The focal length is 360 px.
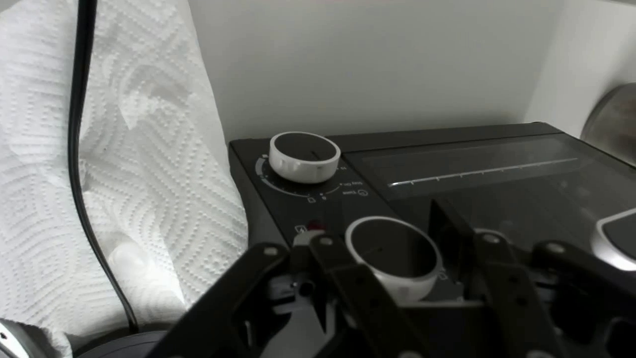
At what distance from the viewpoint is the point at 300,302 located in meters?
0.12

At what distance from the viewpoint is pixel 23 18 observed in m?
0.18

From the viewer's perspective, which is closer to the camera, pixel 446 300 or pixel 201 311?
pixel 201 311

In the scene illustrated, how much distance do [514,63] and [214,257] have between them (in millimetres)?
370

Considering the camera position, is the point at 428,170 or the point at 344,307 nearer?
the point at 344,307

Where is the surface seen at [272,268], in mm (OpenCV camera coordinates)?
(-15, 26, 109)

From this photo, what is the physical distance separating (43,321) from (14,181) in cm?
10.0

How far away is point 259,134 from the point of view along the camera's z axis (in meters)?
0.29

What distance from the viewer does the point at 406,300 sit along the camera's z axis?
0.15m

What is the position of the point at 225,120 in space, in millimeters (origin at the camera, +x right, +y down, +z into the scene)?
(-72, -46, 275)

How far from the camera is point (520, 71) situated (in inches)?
16.00

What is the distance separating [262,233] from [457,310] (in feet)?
0.43

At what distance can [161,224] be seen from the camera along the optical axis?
21.0cm

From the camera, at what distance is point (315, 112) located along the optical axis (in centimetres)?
31.0

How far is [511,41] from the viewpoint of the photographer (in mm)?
377

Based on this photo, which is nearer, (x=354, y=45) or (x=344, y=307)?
(x=344, y=307)

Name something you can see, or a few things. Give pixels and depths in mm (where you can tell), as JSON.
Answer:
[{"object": "dark cable", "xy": [73, 150]}, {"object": "white patterned cloth", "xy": [130, 160], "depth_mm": 225}, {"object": "dark control panel", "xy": [428, 169], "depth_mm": 291}]

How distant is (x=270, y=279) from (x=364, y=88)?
0.815 ft
